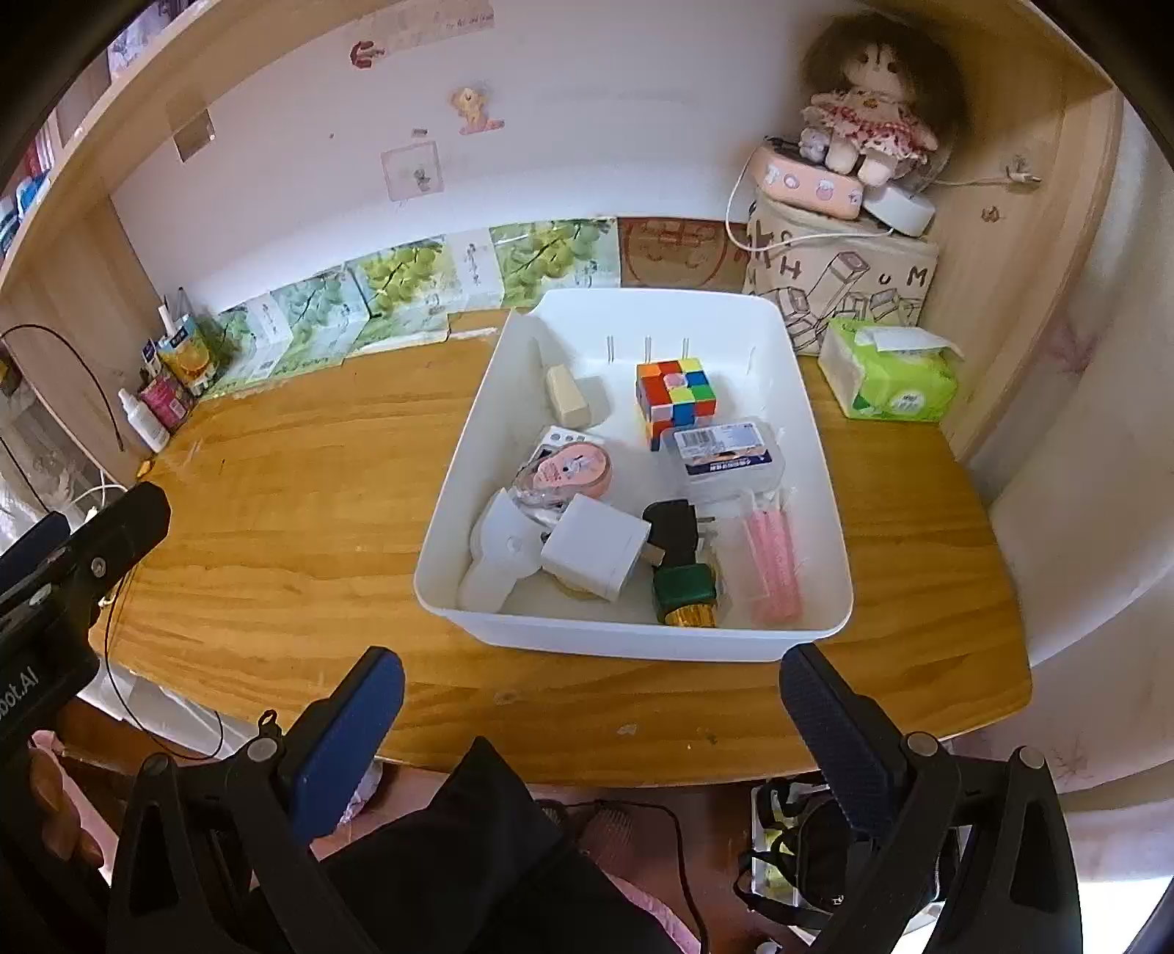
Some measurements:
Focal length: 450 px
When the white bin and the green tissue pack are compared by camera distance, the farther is the green tissue pack.
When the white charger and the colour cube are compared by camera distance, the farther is the colour cube.
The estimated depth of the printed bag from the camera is 0.360 m.
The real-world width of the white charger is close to 0.057 m.
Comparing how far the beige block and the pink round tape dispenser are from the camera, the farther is the beige block.
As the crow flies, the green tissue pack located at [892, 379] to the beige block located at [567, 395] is 0.302 m.
